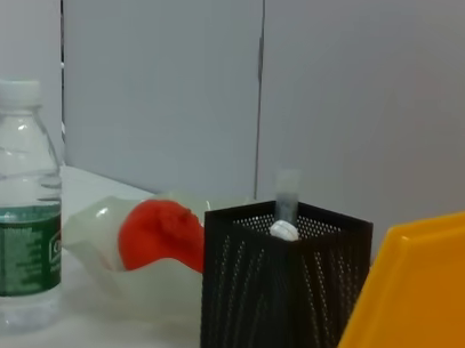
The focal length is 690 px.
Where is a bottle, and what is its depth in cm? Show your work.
Position in the image: (17, 170)
Edges: (18, 81), (18, 331)
Size in the image = 331 − 81 = 250 px
Physical size ≈ 17.6 cm
Depth = focal length × physical size / size in the image = 690 × 17.6 / 250 = 48.6 cm
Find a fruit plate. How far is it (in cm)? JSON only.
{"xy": [160, 292], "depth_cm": 49.2}
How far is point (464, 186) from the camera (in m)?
0.589
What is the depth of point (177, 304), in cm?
49.9
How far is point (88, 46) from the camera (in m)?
0.996
